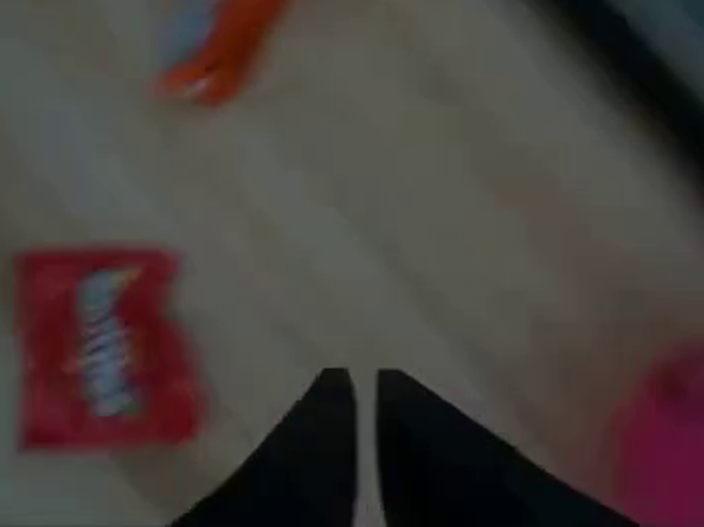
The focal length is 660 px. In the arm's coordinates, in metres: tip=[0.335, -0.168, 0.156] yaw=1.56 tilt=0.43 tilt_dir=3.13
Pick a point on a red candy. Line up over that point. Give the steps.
Red candy: at (111, 391)
Where the gripper would land: (332, 357)
Offset right in the picture ≈ -0.091 m
Offset up in the picture ≈ -0.014 m
Picture right, in the arm's axes = (cos(yaw), sin(yaw)) = (cos(1.56), sin(1.56)) = (0.011, 1.000)
Picture up, in the arm's axes = (-sin(yaw), cos(yaw)) = (-1.000, 0.011)
Move = offset right × picture right + offset up × picture up = -0.091 × (0.011, 1.000) + (-0.014) × (-1.000, 0.011) = (0.013, -0.091) m
Target = tip + move = (0.335, -0.168) + (0.013, -0.091) = (0.348, -0.259) m
Distance to move = √(0.013² + (-0.091)²) = 0.092 m
Lined up before the move (within 0.02 m)? 0.092 ≥ 0.02, so no
